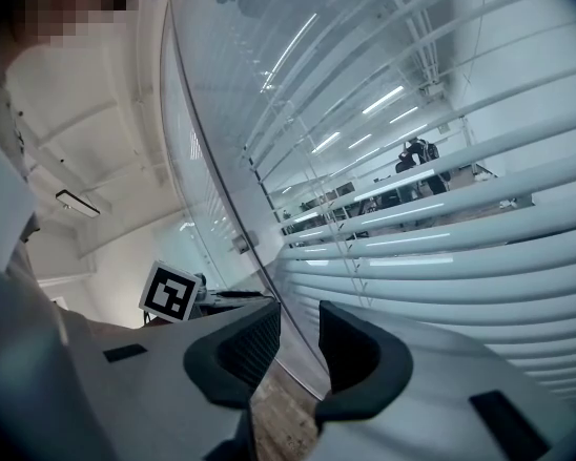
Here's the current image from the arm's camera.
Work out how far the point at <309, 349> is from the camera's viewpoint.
About 304 millimeters
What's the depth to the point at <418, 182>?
About 84 millimeters
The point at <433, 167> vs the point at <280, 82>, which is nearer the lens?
The point at <433, 167>
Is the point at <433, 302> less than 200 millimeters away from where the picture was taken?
Yep
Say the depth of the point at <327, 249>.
About 185 millimeters
